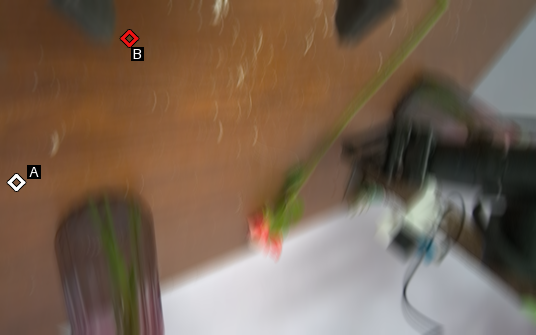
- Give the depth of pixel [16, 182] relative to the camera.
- 7.5in
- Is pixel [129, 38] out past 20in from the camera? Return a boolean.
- false
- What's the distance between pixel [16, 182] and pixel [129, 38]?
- 6.4in
